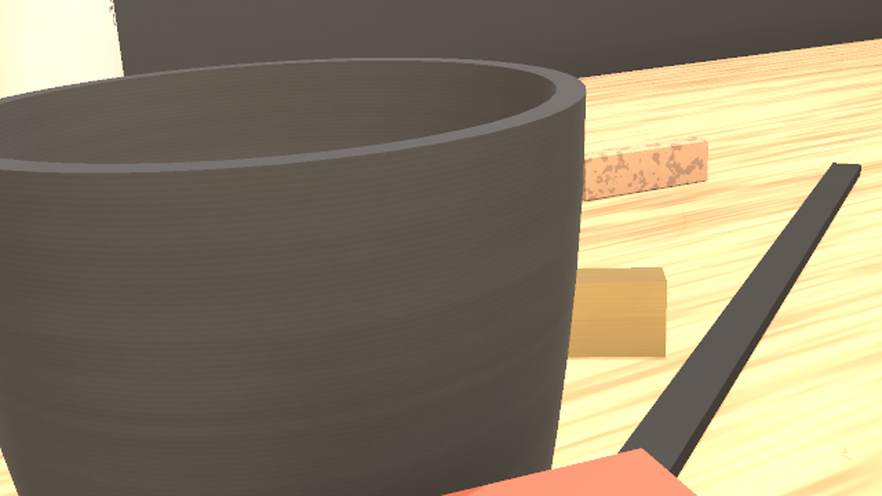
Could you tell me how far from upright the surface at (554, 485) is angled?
90°.

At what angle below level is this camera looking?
17°.

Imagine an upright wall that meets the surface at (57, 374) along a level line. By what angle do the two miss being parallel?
5°.

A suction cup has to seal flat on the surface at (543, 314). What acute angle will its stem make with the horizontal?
5°.

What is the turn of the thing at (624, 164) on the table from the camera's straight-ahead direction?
68°.

